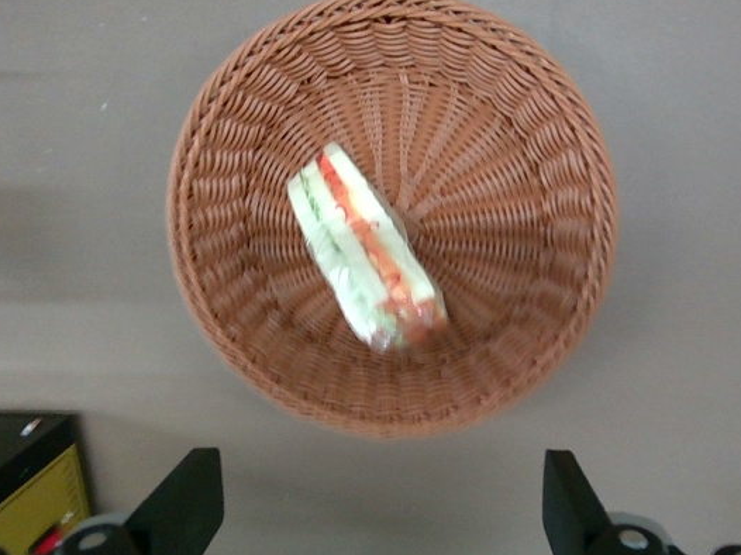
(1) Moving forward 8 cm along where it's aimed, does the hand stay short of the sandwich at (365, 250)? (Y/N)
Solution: Y.
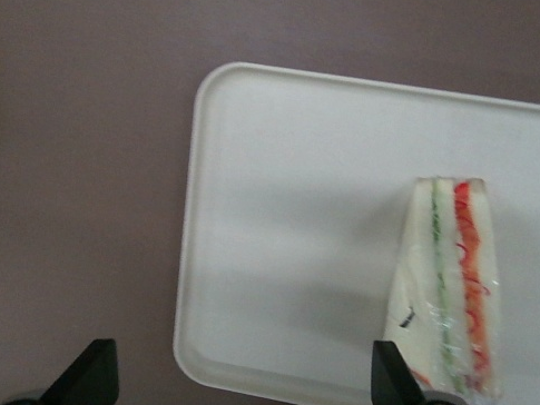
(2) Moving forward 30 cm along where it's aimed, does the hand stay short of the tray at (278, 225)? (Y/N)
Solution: N.
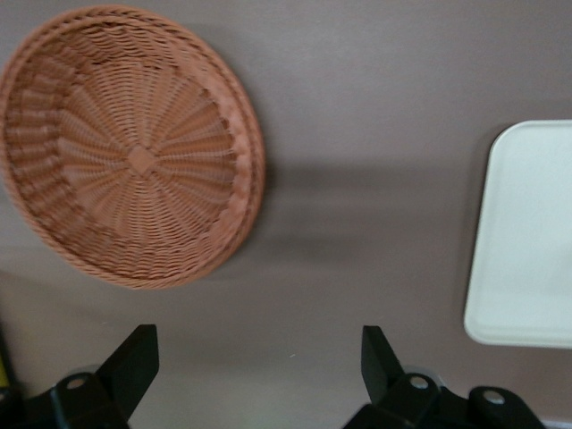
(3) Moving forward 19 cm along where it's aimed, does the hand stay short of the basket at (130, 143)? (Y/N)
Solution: Y.
